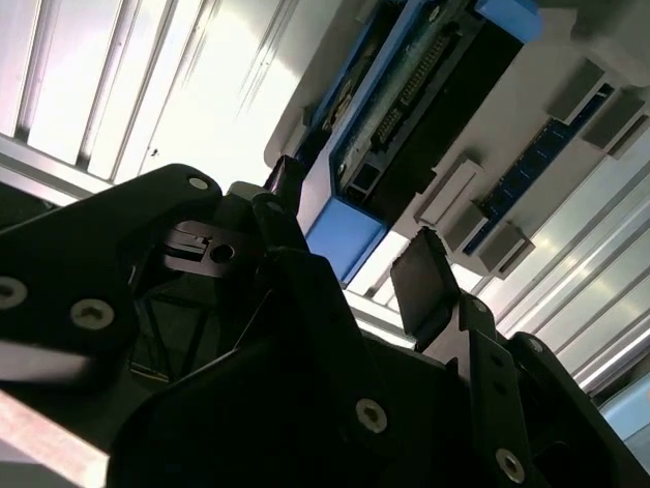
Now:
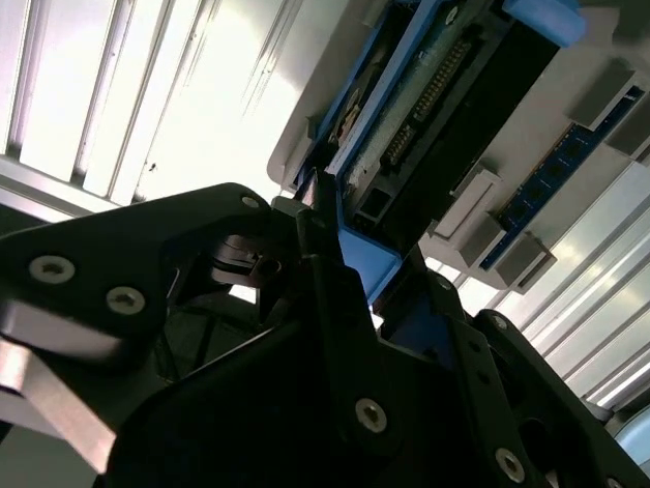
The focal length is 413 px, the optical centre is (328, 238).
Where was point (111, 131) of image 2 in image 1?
[116, 117]
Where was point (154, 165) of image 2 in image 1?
[156, 150]
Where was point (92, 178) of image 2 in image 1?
[96, 162]
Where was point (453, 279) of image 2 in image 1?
hidden
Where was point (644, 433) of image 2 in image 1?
[618, 414]
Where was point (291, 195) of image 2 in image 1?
hidden
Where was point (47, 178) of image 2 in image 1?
[53, 161]
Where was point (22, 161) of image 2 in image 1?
[29, 143]
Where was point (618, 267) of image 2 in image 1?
[593, 258]
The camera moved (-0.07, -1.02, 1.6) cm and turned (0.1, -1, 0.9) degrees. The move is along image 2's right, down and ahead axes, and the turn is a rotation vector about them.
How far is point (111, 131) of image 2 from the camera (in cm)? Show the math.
Match in image 1: (116, 117)
Lens distortion: small
Without the rotation = (116, 117) rotated by (-0.1, 1, -0.9) degrees = (123, 122)
Parallax in x = 123 - 111 = 12 px
Pixels from centre = 123 - 328 = -205 px
Depth = (focal length * move right - pixels from centre * move ahead) / parallax = (413 * (-0.07) - (-205) * 1.6) / 12 = (-28.91 - (-328)) / 12 = 299.09 / 12 = 24.9 cm
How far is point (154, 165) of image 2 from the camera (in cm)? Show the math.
Match in image 1: (156, 150)
Lens distortion: small
Without the rotation = (156, 150) rotated by (-0.1, 1, -0.9) degrees = (163, 154)
Parallax in y = 154 - 165 = -11 px
Pixels from centre = 154 - 238 = -84 px
Depth = (focal length * move down - pixels from centre * move ahead) / parallax = (413 * (-1.02) - (-84) * 1.6) / (-11) = (-421.26 - (-134.4)) / (-11) = -286.86 / (-11) = 26.1 cm
